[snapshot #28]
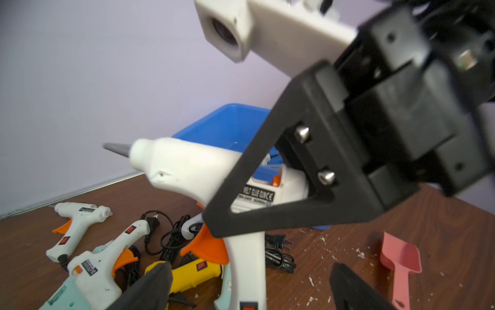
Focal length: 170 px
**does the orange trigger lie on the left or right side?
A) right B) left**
B)

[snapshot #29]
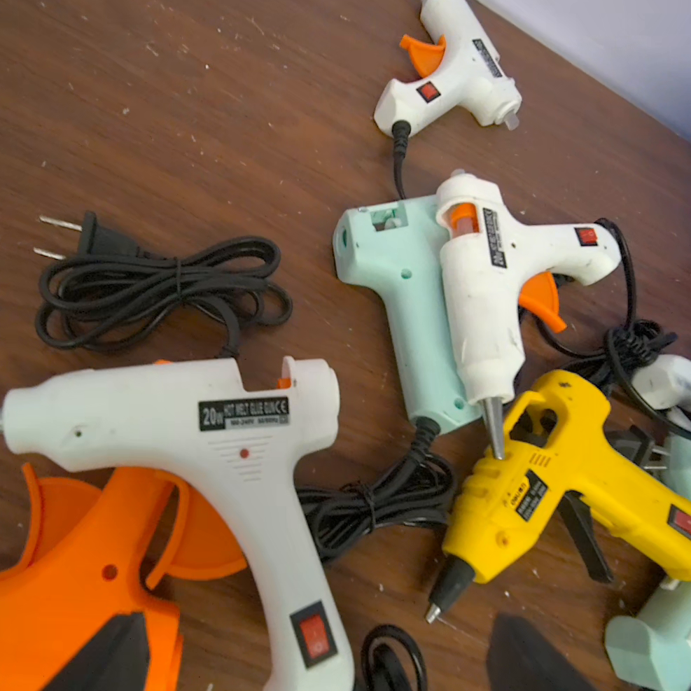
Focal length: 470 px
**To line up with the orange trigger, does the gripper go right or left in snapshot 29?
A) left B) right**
B)

